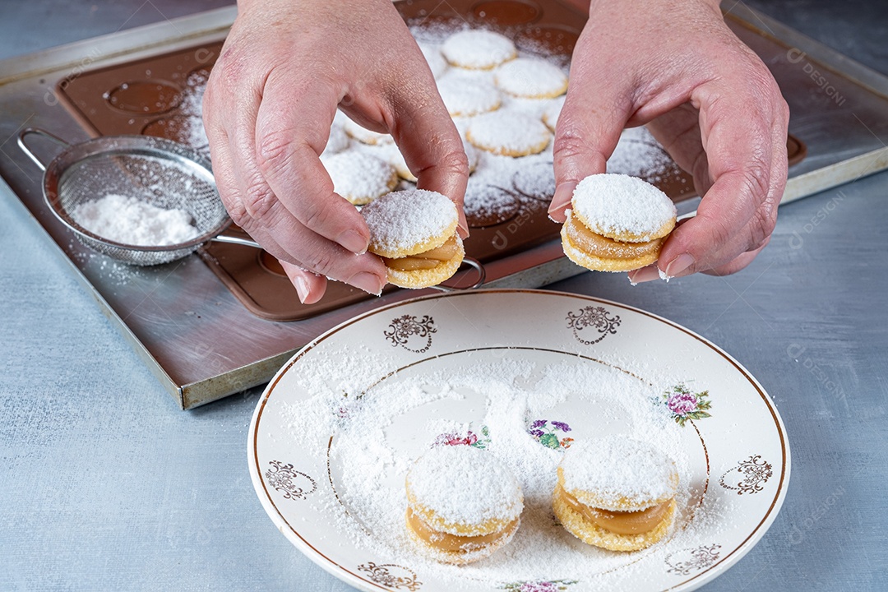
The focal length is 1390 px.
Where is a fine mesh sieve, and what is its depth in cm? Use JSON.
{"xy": [134, 179], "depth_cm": 70.0}
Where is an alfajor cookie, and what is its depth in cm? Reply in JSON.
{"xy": [615, 492], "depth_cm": 50.3}
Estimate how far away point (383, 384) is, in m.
0.58
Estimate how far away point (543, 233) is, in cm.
67.3
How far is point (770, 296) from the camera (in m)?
0.66
